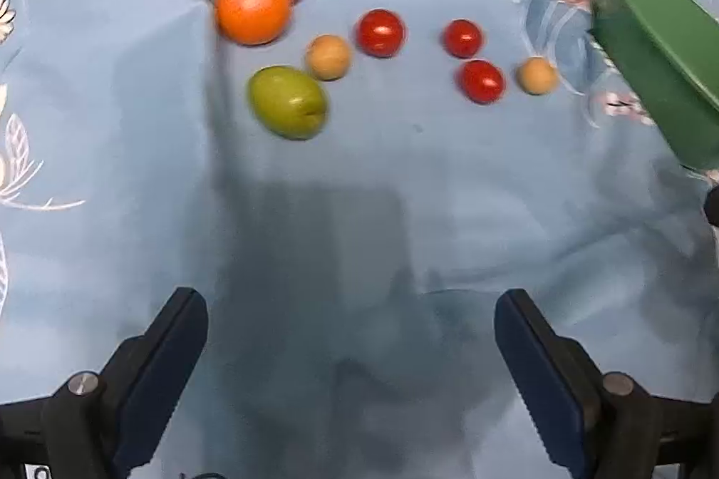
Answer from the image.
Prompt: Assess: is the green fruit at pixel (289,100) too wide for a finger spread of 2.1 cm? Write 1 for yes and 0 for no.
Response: 1

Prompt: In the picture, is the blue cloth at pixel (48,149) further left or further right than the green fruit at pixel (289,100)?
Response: left

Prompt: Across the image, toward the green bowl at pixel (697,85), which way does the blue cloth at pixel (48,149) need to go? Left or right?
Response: right

